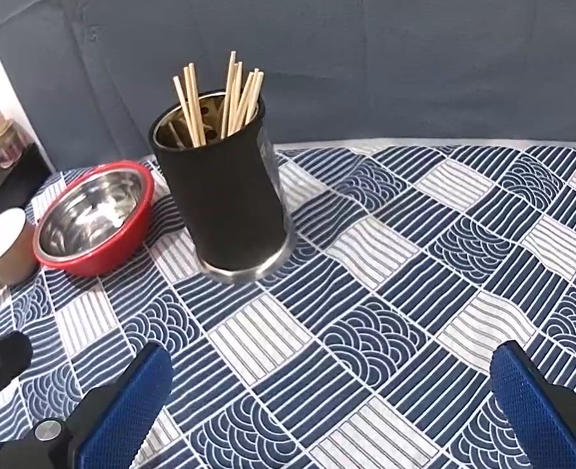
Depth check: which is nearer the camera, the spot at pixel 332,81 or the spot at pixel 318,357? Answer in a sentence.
For the spot at pixel 332,81 versus the spot at pixel 318,357, closer to the camera is the spot at pixel 318,357.
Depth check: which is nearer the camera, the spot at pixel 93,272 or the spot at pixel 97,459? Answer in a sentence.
For the spot at pixel 93,272 versus the spot at pixel 97,459, closer to the camera is the spot at pixel 97,459.
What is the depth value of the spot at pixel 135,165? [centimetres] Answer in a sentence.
The spot at pixel 135,165 appears at a camera distance of 49.9 centimetres.
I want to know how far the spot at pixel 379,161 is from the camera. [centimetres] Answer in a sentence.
The depth of the spot at pixel 379,161 is 50.4 centimetres.
